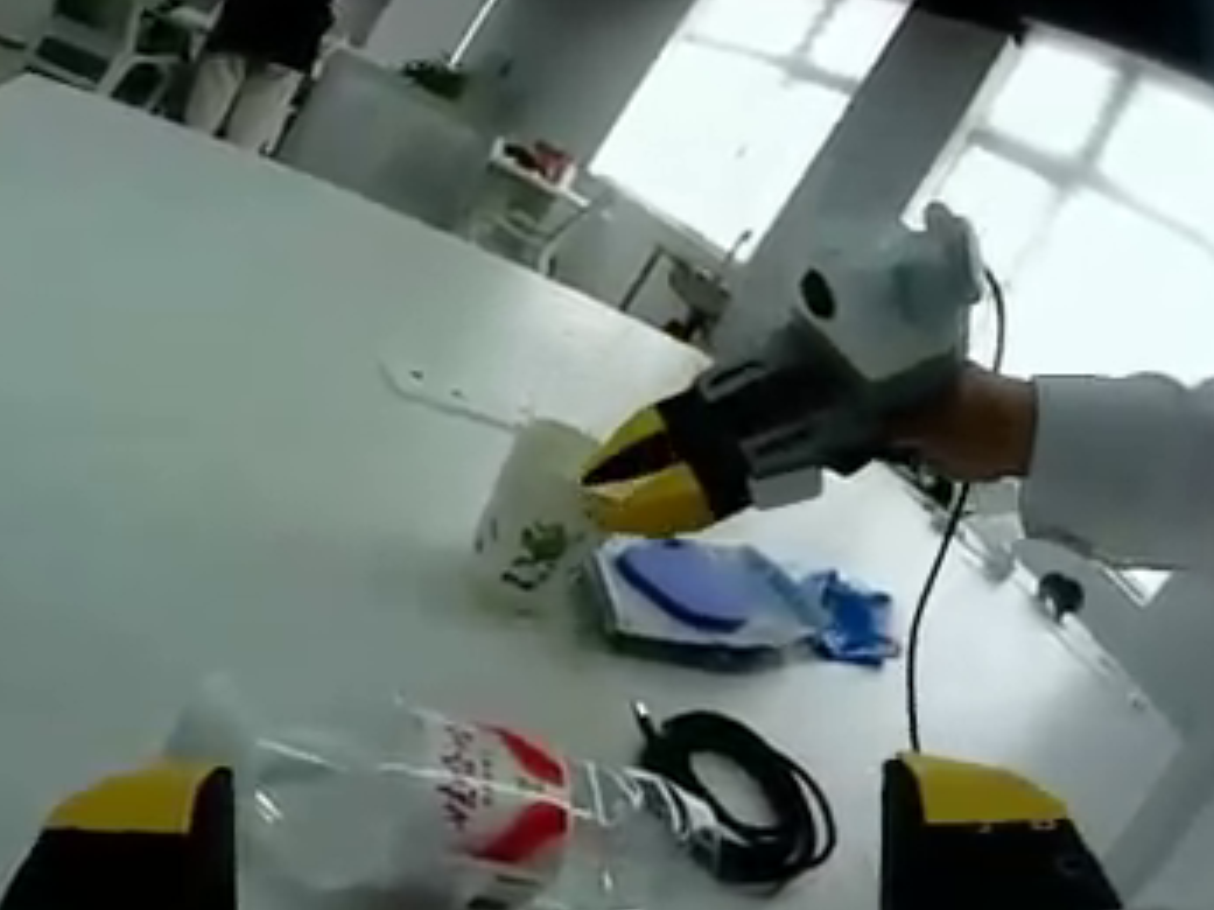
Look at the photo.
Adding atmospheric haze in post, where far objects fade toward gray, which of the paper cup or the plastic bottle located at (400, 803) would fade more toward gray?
The paper cup

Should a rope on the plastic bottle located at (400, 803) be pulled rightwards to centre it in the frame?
Yes

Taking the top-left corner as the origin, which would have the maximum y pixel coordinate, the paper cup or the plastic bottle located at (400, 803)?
The plastic bottle

